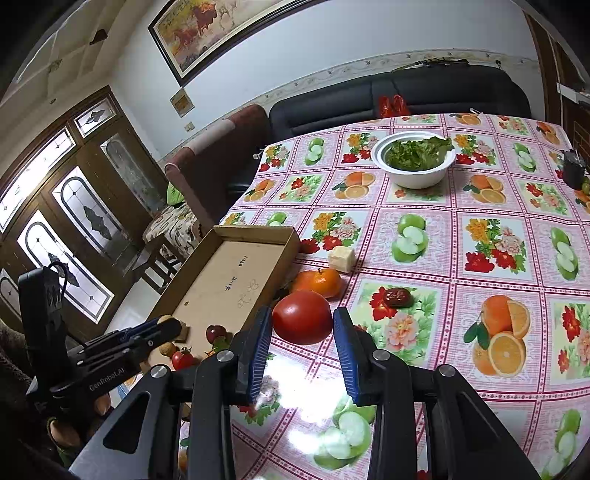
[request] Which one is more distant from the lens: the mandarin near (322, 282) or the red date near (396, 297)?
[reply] mandarin
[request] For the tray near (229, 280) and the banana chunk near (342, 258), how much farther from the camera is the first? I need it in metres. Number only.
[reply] 0.092
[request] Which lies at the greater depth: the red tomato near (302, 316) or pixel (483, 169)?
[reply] pixel (483, 169)
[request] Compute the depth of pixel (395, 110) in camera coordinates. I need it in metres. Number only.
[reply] 1.007
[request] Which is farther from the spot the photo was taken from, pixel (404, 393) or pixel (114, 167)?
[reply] pixel (114, 167)
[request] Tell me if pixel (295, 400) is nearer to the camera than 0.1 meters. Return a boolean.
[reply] False
